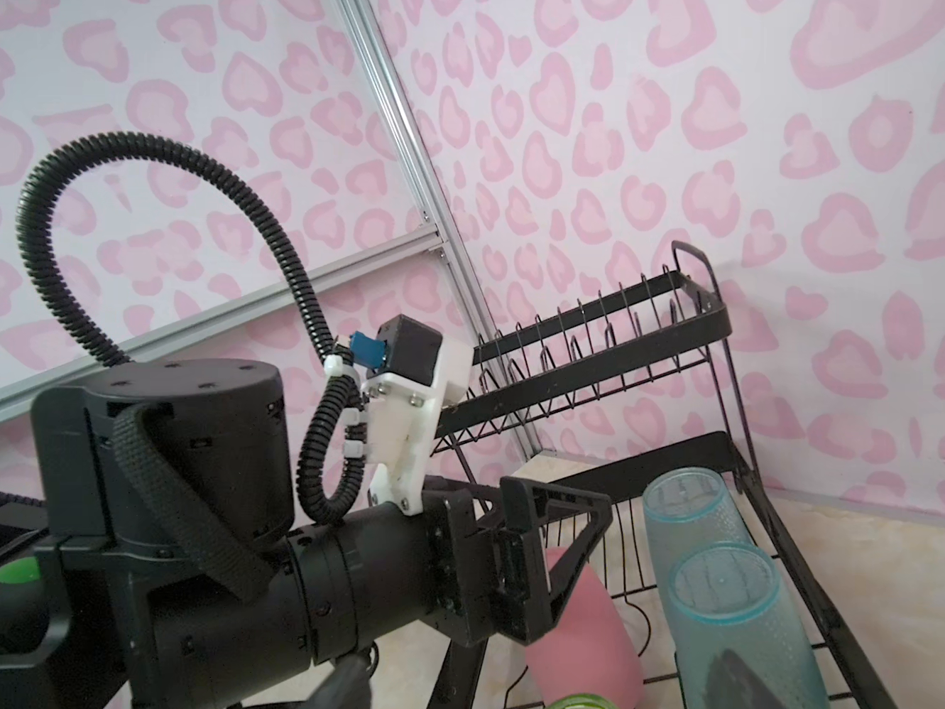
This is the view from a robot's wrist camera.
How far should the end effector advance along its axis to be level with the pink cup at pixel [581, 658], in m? 0.151
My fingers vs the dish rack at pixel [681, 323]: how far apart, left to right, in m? 0.095 to the right
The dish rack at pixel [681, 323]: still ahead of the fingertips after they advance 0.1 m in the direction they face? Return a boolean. true
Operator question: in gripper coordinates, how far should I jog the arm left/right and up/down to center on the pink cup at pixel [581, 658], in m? 0.035 to the right and 0.192 down
